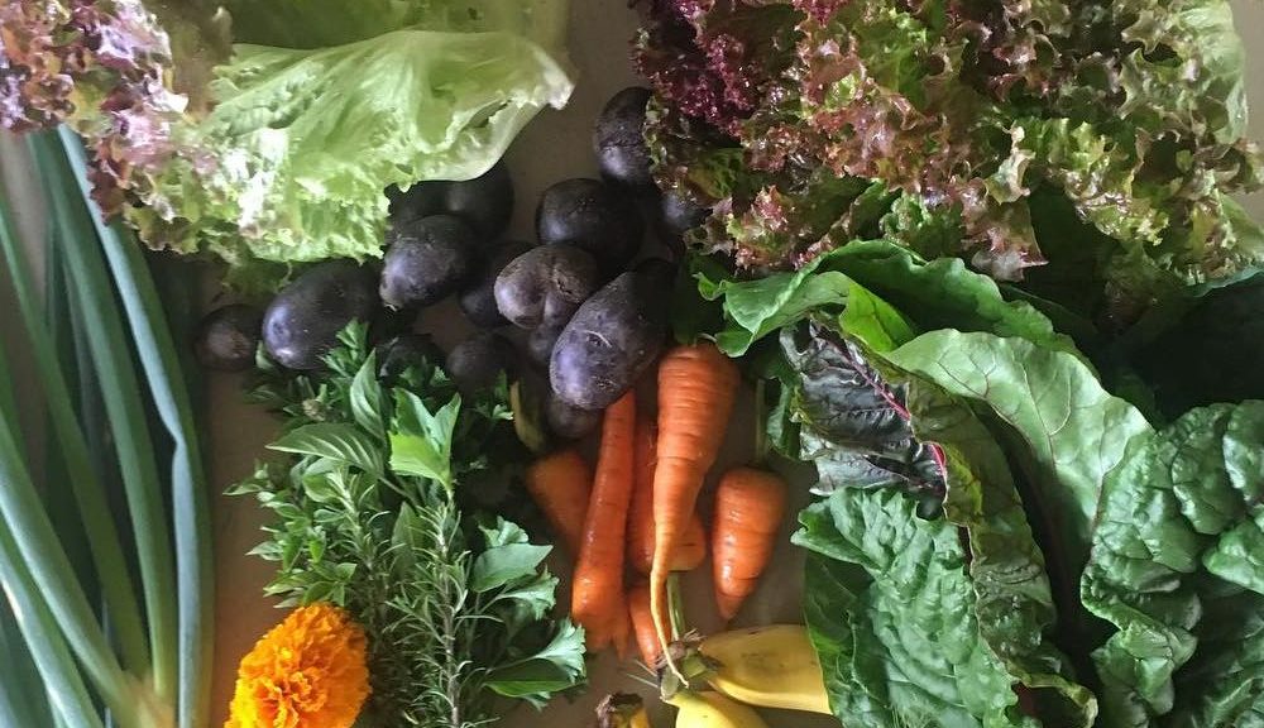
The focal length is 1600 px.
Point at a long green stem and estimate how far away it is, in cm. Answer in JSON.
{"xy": [123, 416], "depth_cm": 79.6}
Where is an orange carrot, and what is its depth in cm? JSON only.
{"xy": [685, 451], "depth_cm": 82.9}
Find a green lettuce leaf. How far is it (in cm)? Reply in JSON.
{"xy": [340, 139], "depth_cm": 75.3}
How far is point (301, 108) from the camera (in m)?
0.745
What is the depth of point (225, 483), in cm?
85.3
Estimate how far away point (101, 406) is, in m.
0.824
